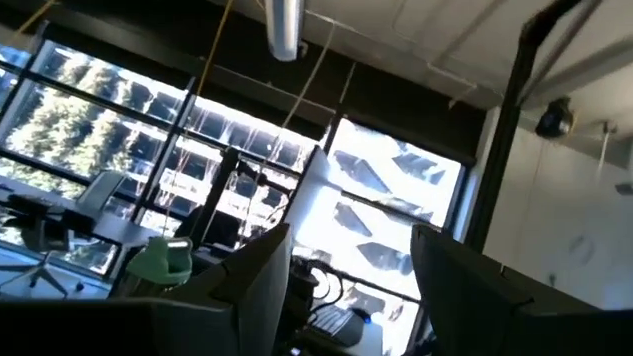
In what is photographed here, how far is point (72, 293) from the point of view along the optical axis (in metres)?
2.648

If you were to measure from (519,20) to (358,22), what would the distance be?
1.363 m

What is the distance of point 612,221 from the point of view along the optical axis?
2.905 metres

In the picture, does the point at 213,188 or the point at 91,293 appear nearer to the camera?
the point at 213,188

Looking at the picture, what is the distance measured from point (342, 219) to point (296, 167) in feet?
2.529

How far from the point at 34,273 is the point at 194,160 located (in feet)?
5.287

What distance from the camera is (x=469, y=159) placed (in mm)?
3643

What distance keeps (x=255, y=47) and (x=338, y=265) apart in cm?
255.2

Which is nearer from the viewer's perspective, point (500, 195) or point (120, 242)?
point (120, 242)

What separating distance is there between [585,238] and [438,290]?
12.775ft

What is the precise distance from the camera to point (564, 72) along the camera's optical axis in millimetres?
2762

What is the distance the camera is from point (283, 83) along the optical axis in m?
3.541

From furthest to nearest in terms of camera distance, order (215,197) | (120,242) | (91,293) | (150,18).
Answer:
(150,18)
(91,293)
(120,242)
(215,197)

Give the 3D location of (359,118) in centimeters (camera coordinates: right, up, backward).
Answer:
(47.8, 66.3, -361.5)

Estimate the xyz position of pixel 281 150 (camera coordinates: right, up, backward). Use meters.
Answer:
(-0.383, 0.300, -3.549)

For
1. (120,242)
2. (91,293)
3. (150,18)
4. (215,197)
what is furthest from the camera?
(150,18)

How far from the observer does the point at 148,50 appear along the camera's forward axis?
338.1cm

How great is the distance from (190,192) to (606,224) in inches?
159.43

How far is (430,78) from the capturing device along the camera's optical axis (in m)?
3.540

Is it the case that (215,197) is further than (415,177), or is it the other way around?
(415,177)

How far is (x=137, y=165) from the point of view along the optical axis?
3419mm

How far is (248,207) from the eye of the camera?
10.931ft

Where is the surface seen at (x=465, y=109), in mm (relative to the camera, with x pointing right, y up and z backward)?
(1723, 793, -3720)
